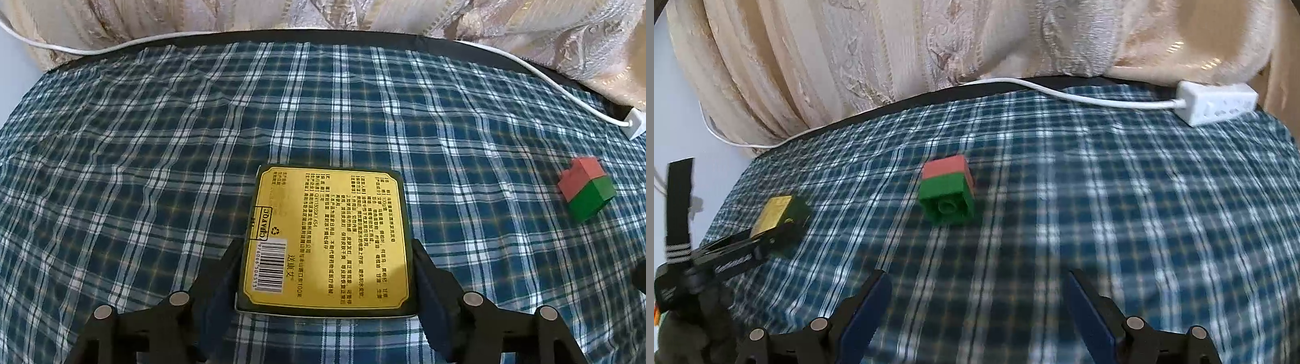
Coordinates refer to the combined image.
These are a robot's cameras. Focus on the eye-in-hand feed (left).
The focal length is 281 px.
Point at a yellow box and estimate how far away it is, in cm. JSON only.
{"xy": [327, 241], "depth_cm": 10.2}
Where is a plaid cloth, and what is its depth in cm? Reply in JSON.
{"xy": [142, 179], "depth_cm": 15.6}
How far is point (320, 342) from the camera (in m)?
0.107
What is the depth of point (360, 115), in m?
0.201
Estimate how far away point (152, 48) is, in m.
0.268
